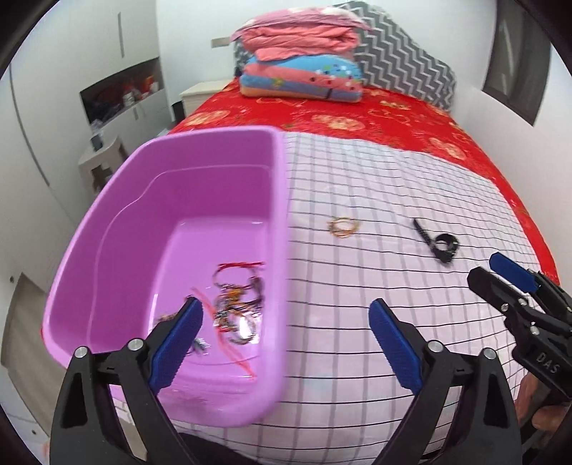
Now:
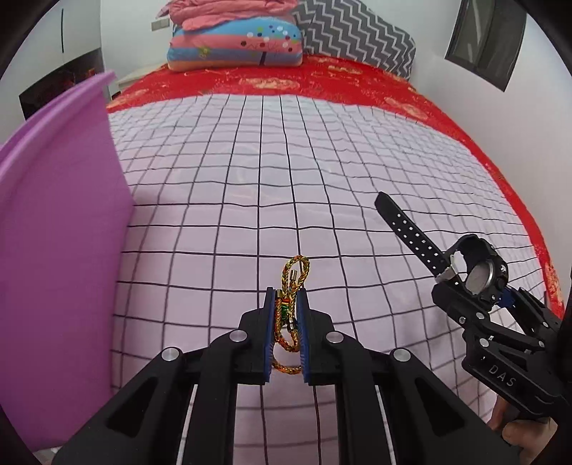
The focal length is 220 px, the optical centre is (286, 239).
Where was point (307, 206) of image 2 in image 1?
[385, 239]
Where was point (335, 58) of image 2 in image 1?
[385, 91]
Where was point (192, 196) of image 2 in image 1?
[313, 224]
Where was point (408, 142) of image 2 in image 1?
[448, 187]
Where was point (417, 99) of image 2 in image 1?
[456, 137]
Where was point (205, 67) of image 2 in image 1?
[276, 96]
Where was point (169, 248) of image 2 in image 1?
[304, 258]
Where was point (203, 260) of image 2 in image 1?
[329, 268]
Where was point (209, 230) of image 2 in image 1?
[330, 249]
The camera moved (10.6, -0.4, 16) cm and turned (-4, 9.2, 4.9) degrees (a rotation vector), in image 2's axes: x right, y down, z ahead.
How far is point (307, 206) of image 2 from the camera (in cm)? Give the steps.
Same point in image 1: (385, 239)
Lens distortion: too large to triangulate
Depth ≈ 28.8 cm
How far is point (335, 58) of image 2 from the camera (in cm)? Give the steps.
Same point in image 1: (385, 91)
Lens distortion: too large to triangulate
Depth ≈ 113.9 cm
